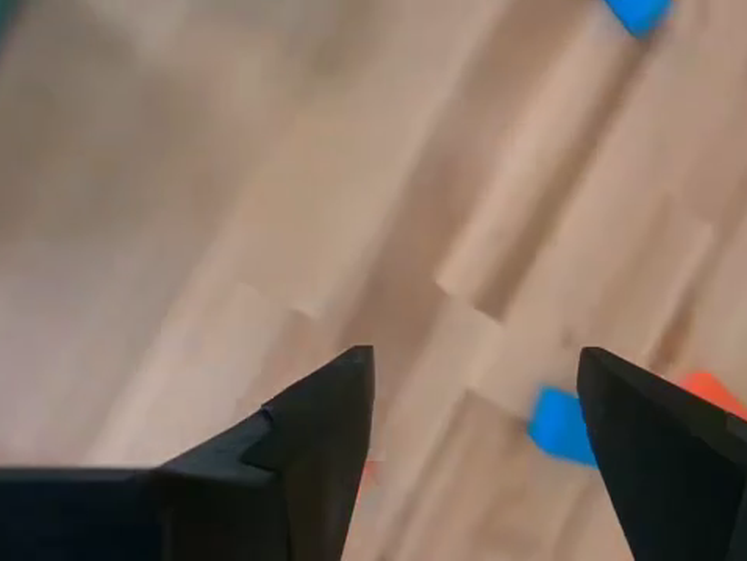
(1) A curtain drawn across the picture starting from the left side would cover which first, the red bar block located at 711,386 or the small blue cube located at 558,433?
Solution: the small blue cube
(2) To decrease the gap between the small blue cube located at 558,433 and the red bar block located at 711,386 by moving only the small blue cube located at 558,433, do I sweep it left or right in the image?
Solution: right
